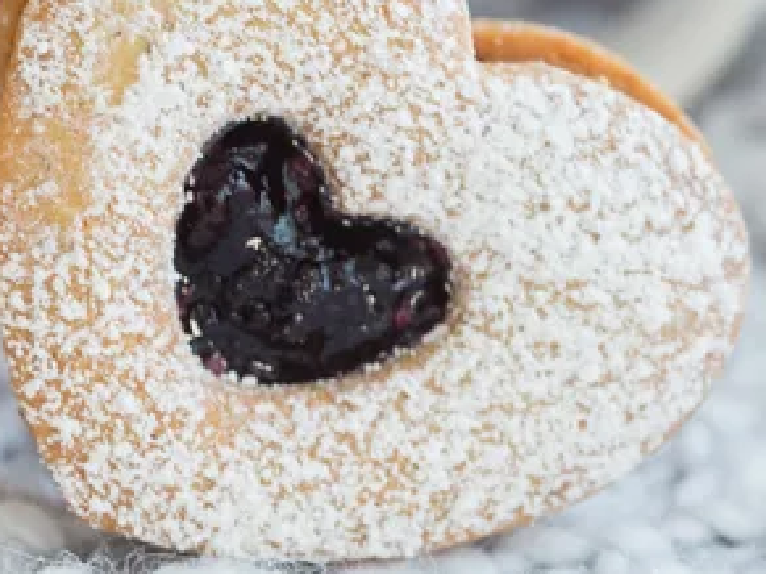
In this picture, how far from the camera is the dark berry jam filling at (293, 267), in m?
Its depth is about 0.257 meters.
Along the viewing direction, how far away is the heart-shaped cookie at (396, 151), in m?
I'd estimate 0.256 meters.
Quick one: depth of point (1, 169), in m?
0.254 meters or so.
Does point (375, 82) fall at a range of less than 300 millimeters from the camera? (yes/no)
yes
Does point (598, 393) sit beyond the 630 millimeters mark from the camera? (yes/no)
no
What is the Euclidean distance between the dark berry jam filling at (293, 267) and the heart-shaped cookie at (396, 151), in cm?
Estimated: 1.3 centimeters.
